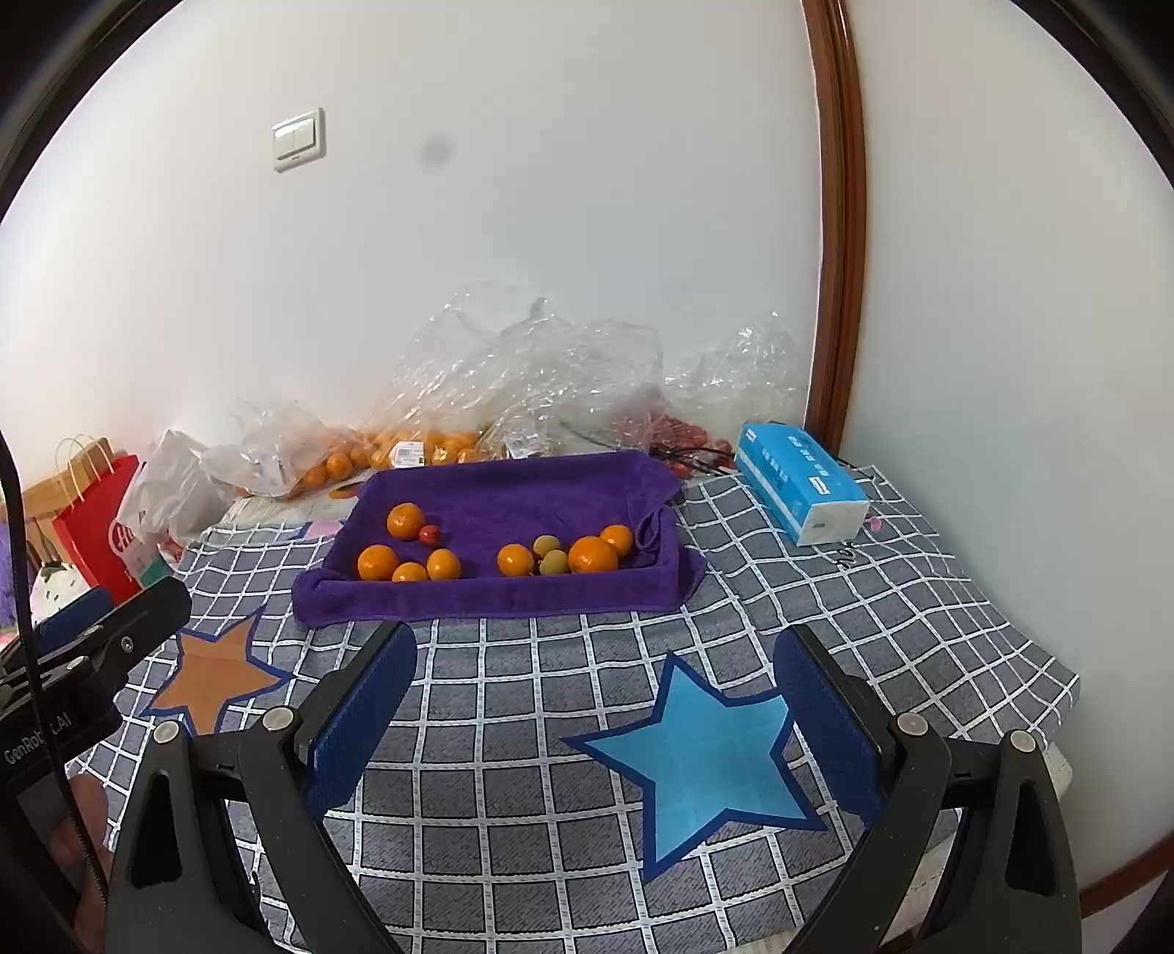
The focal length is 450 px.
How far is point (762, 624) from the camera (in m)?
0.34
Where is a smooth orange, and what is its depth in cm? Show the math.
Pixel: (588, 555)
Opposite edges: (569, 554), (616, 554)
Size in the image = 616 - 569 = 47 px
Physical size ≈ 4.1 cm
Distance = focal length * physical size / size in the image = 450 * 4.1 / 47 = 39.3 cm
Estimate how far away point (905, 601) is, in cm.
34.0
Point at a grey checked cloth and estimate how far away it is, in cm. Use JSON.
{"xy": [478, 833], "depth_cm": 21.3}
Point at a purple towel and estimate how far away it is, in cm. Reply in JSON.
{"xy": [495, 505], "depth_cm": 50.6}
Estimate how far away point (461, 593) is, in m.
0.36
